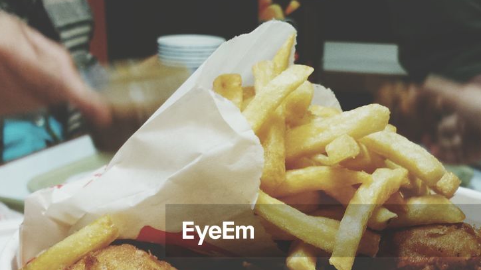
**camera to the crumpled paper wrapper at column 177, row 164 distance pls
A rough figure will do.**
about 28 centimeters

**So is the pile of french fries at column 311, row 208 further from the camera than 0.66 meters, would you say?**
no

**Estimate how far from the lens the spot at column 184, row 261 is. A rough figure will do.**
about 29 centimeters

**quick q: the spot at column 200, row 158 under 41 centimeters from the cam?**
yes

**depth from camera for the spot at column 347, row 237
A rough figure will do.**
about 26 centimeters

